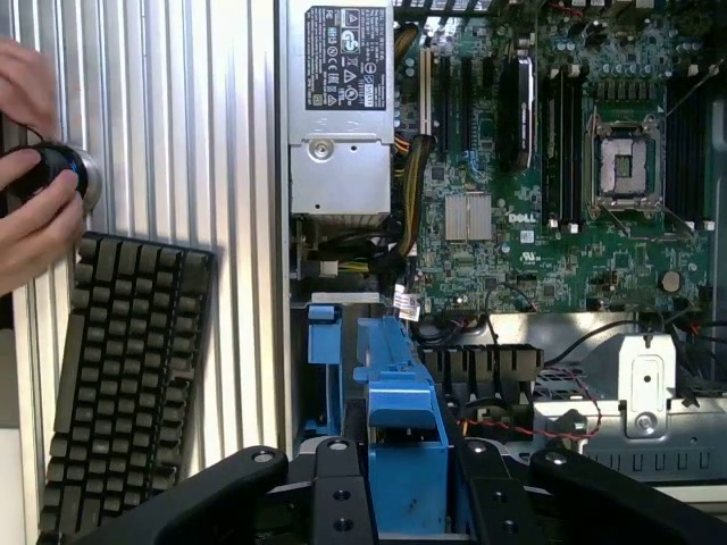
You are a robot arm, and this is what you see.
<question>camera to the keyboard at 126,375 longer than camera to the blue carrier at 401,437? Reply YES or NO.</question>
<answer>YES</answer>
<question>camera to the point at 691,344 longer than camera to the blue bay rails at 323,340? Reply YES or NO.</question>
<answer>YES</answer>
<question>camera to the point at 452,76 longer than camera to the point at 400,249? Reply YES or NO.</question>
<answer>YES</answer>
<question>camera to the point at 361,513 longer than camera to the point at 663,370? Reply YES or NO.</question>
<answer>NO</answer>
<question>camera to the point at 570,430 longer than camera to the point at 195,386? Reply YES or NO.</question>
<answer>NO</answer>
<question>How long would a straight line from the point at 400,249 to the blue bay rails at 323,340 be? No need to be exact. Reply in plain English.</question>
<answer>Between the point at 400,249 and the blue bay rails at 323,340, the distance is 0.11 m.</answer>
